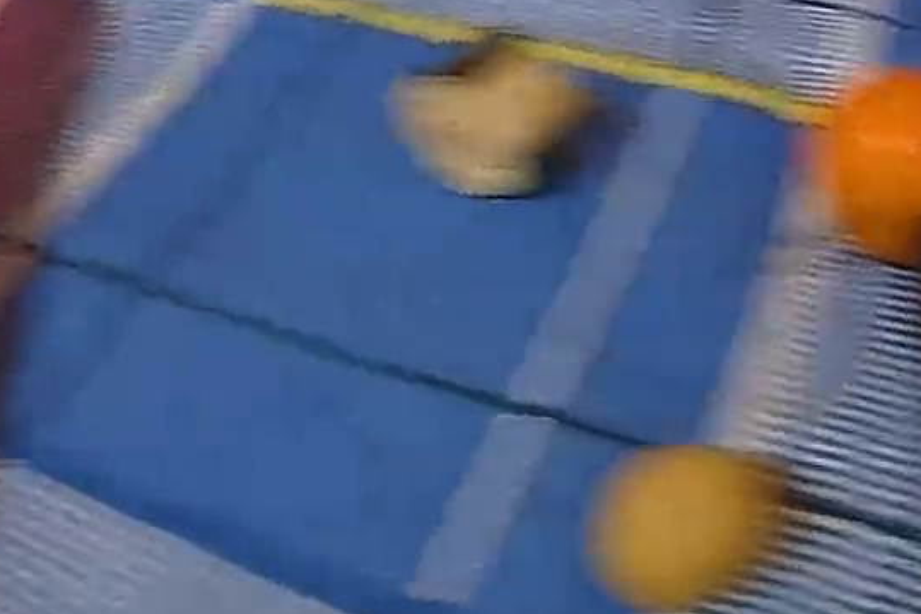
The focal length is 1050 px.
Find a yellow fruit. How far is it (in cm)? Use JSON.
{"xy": [682, 524], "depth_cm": 15.9}
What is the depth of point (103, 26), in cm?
30.4
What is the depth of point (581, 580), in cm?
17.6
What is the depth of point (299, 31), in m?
0.282
